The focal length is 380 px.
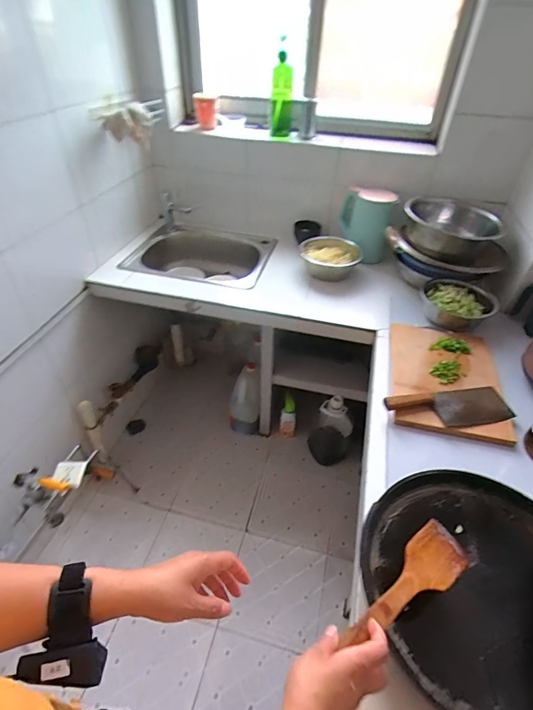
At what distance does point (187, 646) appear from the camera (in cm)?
110.5

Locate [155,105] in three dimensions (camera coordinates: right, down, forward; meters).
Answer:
(-0.355, -0.796, 1.216)

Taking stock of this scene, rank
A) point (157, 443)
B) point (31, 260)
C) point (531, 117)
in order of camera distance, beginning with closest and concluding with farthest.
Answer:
point (31, 260), point (531, 117), point (157, 443)

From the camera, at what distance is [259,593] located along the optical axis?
1217 mm

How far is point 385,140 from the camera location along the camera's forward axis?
4.095ft

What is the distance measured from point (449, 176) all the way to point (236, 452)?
1.28 meters

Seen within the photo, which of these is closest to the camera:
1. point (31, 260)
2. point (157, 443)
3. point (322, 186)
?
point (31, 260)

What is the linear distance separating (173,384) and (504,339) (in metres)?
1.30

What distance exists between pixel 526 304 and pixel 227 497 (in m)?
1.18

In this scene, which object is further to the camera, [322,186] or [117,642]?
[322,186]

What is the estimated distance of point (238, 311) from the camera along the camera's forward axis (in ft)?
3.86

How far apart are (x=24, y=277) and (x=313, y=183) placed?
1.01m

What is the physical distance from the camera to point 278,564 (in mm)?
1277

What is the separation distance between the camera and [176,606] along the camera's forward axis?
383 mm

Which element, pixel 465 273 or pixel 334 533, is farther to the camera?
pixel 334 533

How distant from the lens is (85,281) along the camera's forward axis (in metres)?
1.23

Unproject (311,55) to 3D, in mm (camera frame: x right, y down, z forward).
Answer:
(129, -856, 1089)

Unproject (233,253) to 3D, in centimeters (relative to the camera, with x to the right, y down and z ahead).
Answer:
(-13.5, -40.9, 153.4)

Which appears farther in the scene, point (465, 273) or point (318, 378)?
point (318, 378)

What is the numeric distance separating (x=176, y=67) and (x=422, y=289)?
1.06 metres

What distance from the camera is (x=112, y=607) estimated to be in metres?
0.37

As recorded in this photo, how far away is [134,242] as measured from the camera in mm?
1428

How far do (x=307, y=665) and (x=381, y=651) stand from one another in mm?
84
